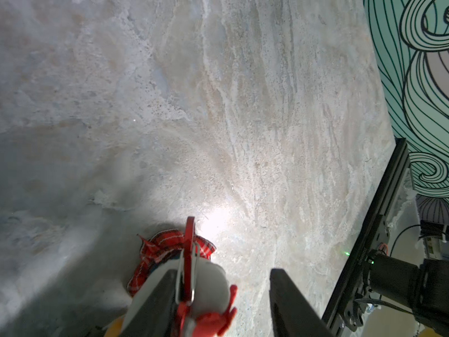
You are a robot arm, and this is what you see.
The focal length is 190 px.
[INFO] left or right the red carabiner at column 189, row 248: Left.
